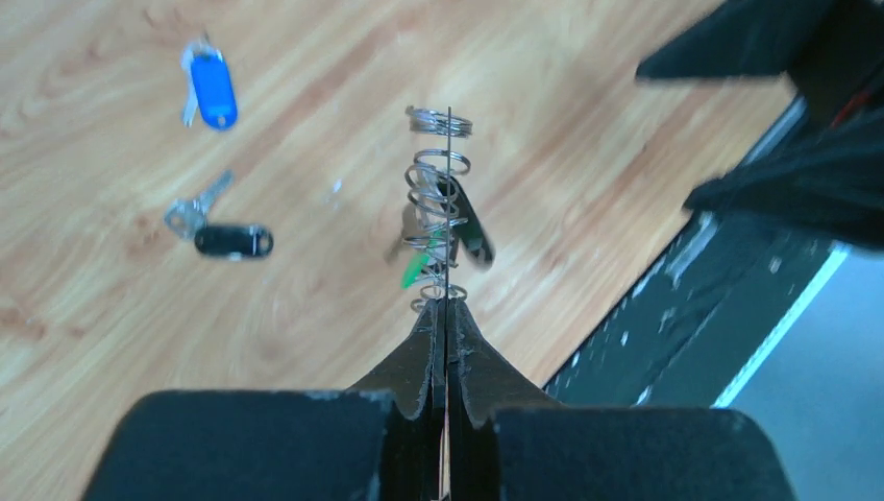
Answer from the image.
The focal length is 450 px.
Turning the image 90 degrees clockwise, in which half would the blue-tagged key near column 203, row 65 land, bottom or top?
top

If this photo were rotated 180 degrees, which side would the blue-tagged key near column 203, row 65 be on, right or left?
right

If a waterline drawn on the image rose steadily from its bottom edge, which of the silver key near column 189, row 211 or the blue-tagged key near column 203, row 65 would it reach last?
the blue-tagged key

